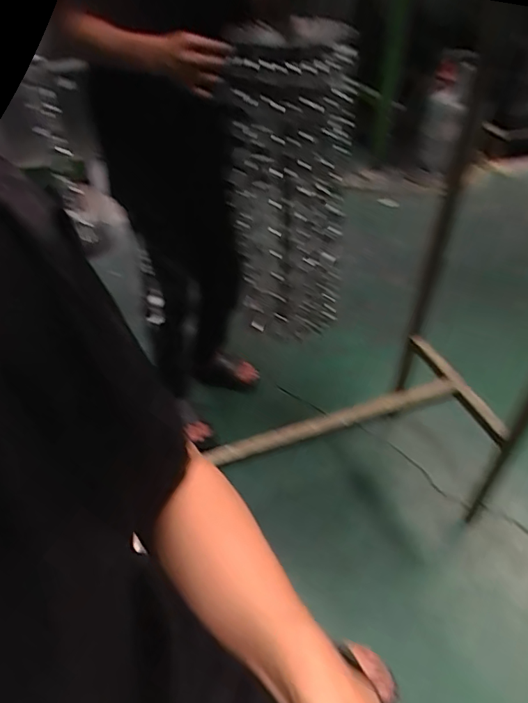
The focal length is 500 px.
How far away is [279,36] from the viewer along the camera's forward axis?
78.4cm

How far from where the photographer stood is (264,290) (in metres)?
1.074

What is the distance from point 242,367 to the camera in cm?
157.8

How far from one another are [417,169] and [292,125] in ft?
5.592

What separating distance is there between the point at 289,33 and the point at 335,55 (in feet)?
0.268

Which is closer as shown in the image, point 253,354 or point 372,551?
point 372,551

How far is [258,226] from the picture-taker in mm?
983

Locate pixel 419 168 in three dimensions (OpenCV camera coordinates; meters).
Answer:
(0.720, -0.845, 2.325)

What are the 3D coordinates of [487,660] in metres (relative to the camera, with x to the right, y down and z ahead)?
(0.510, 0.708, 1.150)

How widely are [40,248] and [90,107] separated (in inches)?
37.11

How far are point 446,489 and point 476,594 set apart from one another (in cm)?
25.8

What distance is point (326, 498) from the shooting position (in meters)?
1.230

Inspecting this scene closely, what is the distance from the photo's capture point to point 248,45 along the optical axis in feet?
2.578

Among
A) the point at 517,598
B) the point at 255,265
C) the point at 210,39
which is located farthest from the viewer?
the point at 517,598

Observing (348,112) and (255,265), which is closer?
(348,112)

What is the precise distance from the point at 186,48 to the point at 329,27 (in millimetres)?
244

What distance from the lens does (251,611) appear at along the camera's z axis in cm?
27.6

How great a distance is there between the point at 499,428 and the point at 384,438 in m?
0.397

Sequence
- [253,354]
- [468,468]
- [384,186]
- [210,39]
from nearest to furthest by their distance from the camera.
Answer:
[210,39] < [468,468] < [253,354] < [384,186]

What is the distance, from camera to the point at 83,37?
927 millimetres

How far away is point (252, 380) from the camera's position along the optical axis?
1.612 meters

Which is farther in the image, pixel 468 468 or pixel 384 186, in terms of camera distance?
pixel 384 186

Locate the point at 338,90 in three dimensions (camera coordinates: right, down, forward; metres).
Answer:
(0.118, -0.413, 0.796)
